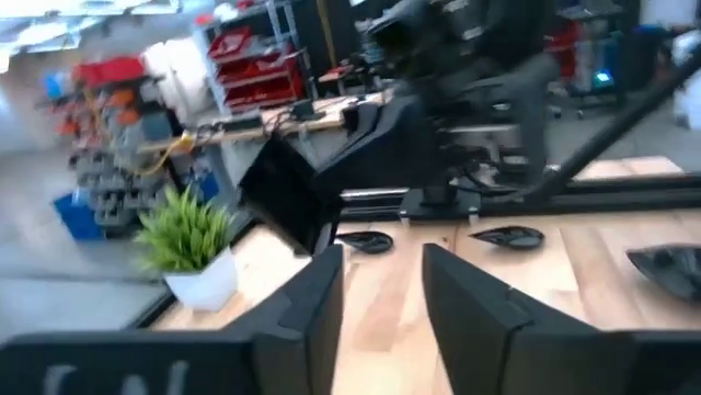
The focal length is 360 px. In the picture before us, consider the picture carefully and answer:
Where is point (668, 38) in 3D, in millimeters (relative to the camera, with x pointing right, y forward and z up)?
(2736, 3052, 1403)

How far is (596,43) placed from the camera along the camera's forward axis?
11.029 ft

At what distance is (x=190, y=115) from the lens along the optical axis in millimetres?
4745

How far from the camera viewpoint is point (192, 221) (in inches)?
17.62

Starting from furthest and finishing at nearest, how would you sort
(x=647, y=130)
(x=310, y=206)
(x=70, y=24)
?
(x=70, y=24) > (x=647, y=130) > (x=310, y=206)

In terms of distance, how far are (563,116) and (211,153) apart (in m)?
3.289

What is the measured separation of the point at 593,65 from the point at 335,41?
2895 mm

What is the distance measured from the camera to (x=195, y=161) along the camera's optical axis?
3.169 m

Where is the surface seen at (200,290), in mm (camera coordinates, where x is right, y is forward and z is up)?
(-200, 463, -117)

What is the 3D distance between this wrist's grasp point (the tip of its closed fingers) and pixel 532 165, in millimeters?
105

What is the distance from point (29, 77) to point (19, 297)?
298.9 cm

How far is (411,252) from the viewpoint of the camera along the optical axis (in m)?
0.509

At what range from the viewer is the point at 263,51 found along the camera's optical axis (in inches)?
181.43

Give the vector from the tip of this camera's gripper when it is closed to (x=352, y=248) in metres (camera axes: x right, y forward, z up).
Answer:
(-0.012, 0.442, -0.054)

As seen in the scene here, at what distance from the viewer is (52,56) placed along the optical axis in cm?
402.4

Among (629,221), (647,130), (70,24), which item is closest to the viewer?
(629,221)

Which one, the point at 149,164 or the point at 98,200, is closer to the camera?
the point at 149,164

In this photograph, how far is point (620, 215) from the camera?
1.567ft

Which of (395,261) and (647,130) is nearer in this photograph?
(395,261)

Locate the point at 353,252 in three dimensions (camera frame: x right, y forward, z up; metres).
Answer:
(0.000, 0.542, -0.079)

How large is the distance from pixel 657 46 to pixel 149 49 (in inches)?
212.72

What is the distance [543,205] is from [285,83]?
4.648m

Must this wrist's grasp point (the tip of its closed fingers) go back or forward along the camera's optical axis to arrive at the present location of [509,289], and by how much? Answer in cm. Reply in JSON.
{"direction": "back", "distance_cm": 3.6}

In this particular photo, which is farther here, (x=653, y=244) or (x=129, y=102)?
(x=129, y=102)

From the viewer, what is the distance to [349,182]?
216mm

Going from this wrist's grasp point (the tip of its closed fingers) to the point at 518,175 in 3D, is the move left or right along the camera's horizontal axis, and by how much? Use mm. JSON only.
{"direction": "right", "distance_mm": 72}

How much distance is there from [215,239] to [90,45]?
16.436 ft
